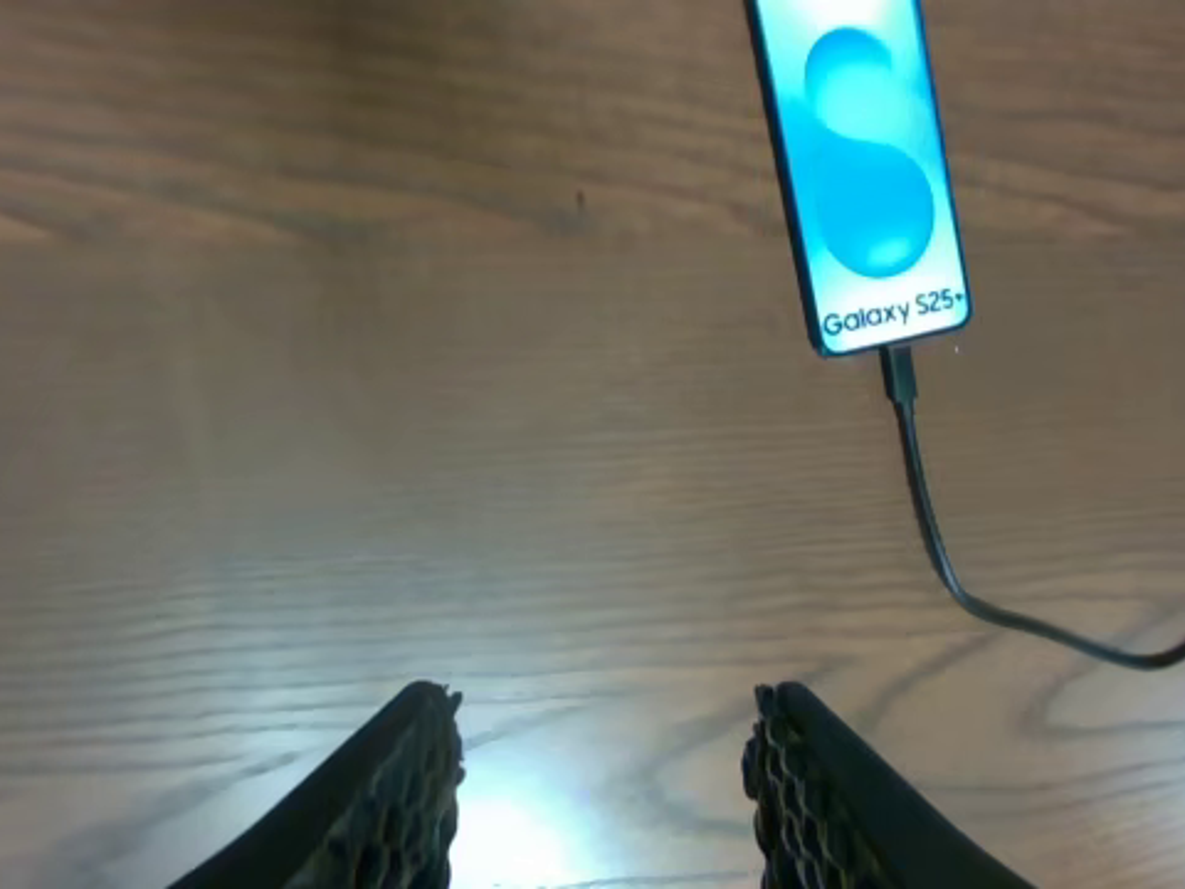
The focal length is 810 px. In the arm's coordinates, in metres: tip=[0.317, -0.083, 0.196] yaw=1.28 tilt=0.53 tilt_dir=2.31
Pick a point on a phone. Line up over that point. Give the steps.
Phone: pixel (840, 48)
Spot straight below the gripper: (429, 529)
Offset right in the image ≈ 0.159 m
Offset up in the image ≈ 0.193 m
Image right, in the arm's axes = (cos(yaw), sin(yaw)) = (cos(1.28), sin(1.28)) = (0.287, 0.958)
Image up, in the arm's axes = (-sin(yaw), cos(yaw)) = (-0.958, 0.287)
Move = offset right · image right + offset up · image up = 0.159 · (0.287, 0.958) + 0.193 · (-0.958, 0.287) = (-0.139, 0.208) m
Target = tip + move = (0.317, -0.083) + (-0.139, 0.208) = (0.178, 0.125) m
Length of the move = √((-0.139)² + 0.208²) = 0.250 m
Lined up before the move (within 0.02 m)? 0.250 ≥ 0.02, so no
